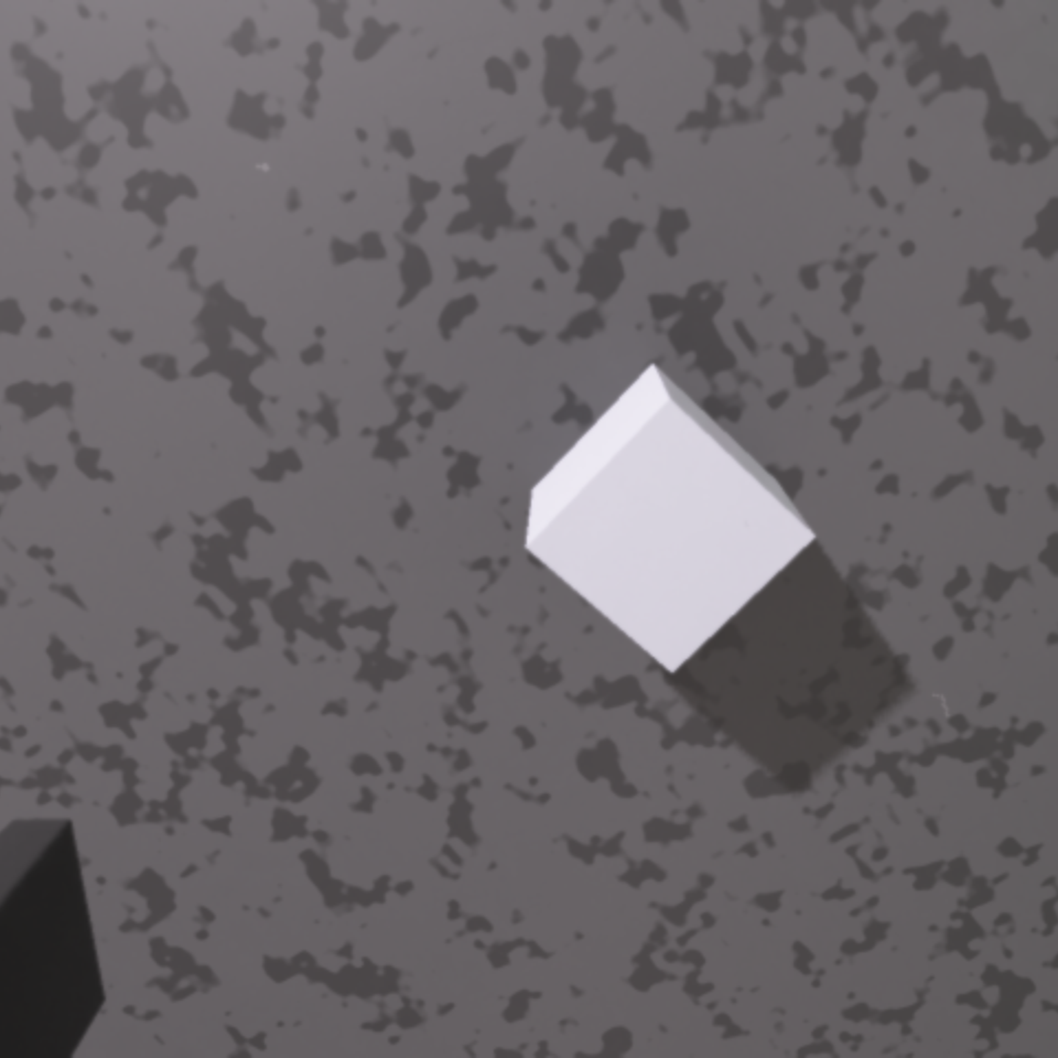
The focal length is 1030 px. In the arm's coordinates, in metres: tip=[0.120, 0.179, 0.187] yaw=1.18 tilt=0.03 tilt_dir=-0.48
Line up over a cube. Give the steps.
Cube: pixel (662, 521)
Where the gripper would land: (578, 557)
Offset right in the picture ~ 0.013 m
Offset up in the picture ~ 0.017 m
Picture right, in the arm's axes = (cos(yaw), sin(yaw)) = (cos(1.18), sin(1.18)) = (0.381, 0.925)
Picture up, in the arm's axes = (-sin(yaw), cos(yaw)) = (-0.925, 0.381)
Move = offset right * picture right + offset up * picture up = 0.013 * (0.381, 0.925) + 0.017 * (-0.925, 0.381) = (-0.011, 0.019) m
Goal = tip + move = (0.120, 0.179) + (-0.011, 0.019) = (0.109, 0.198) m
Distance to move = sqrt((-0.011)**2 + 0.019**2) = 0.022 m
Already lined up (within 0.02 m)? 0.022 >= 0.02, so no
